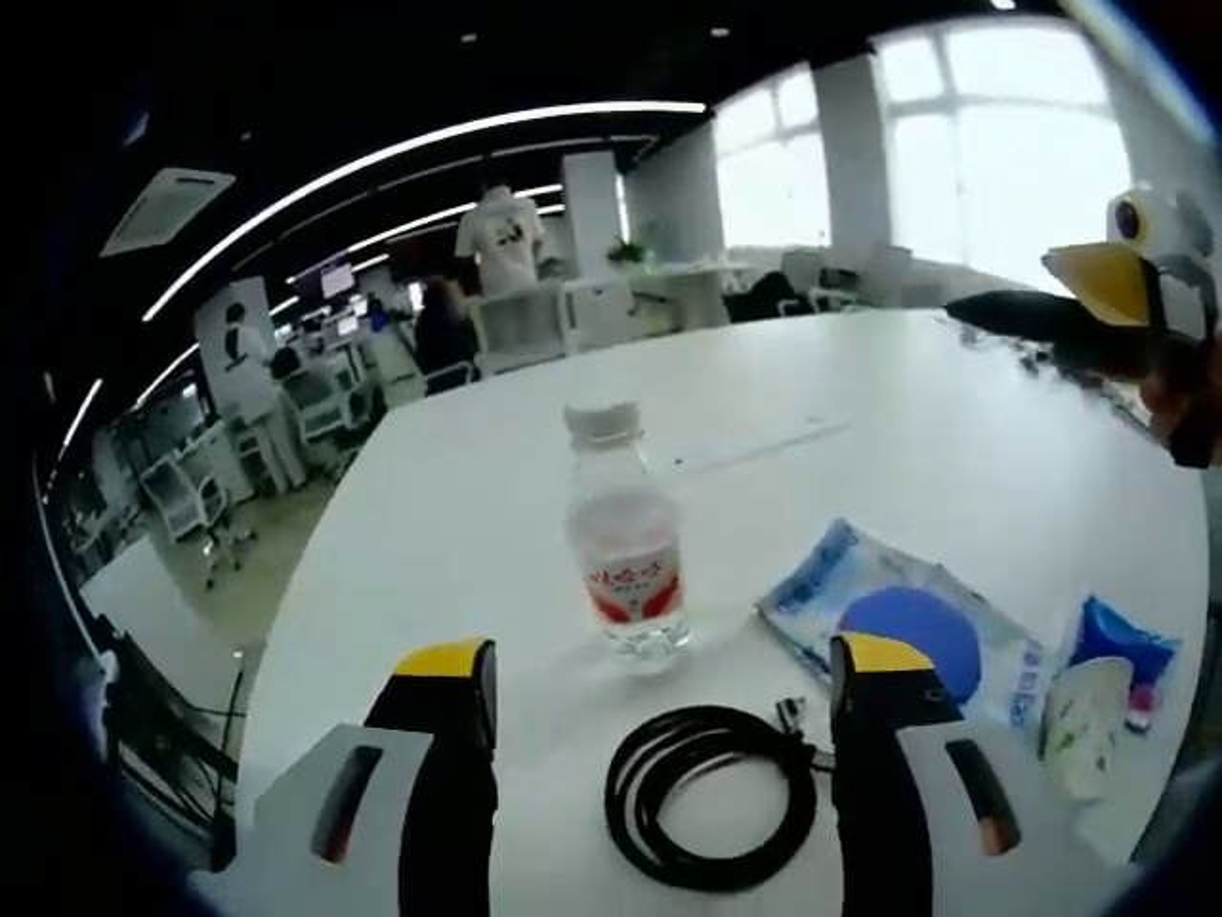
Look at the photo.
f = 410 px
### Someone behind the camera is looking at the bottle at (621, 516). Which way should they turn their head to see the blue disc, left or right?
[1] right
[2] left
[1] right

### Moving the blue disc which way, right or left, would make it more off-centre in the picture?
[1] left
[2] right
[2] right

